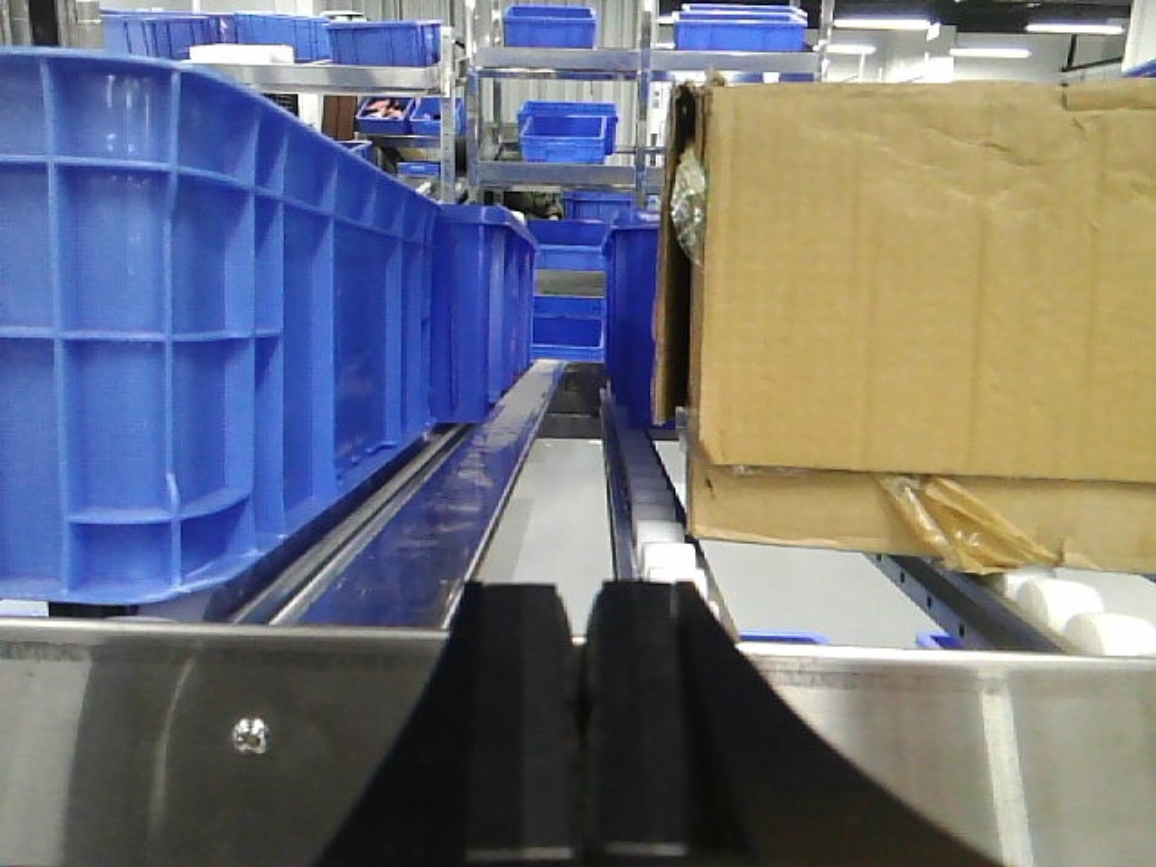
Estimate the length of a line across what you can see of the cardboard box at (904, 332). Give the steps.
True span ~ 18.9 cm
Opposite edges: (904, 85), (904, 553)
Apparent span = 553 - 85 = 468 px
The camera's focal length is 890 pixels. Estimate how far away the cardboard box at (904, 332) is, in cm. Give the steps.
Distance = focal length * true span / apparent span = 890 * 18.9 / 468 = 35.9 cm
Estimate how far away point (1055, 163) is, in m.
0.349
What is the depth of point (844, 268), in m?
0.362
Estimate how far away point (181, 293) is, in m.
0.275
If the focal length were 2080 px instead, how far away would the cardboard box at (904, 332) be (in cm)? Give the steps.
Distance = focal length * true span / apparent span = 2080 * 18.9 / 468 = 84.0 cm
